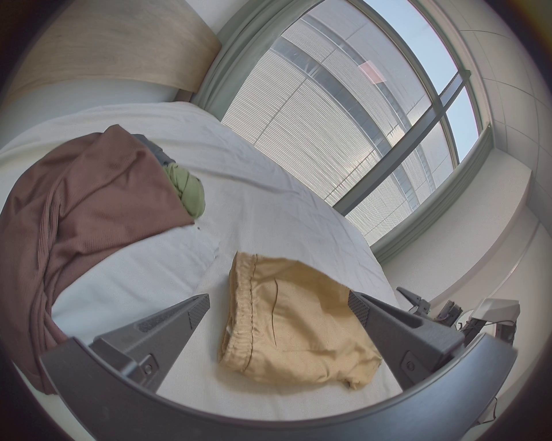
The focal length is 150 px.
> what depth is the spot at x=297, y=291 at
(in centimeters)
about 26.4 cm
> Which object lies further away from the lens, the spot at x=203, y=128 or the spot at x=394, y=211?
the spot at x=394, y=211
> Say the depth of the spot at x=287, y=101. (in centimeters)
about 93.0 cm
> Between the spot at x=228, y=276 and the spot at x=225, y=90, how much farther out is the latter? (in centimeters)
about 52.2 cm
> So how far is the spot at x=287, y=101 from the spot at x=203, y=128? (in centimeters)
about 70.8 cm
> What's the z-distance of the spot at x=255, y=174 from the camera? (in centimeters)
about 59.8 cm
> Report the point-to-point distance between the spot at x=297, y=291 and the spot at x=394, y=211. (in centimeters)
about 175.1 cm
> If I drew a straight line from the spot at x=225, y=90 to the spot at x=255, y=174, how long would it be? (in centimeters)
about 74.3 cm
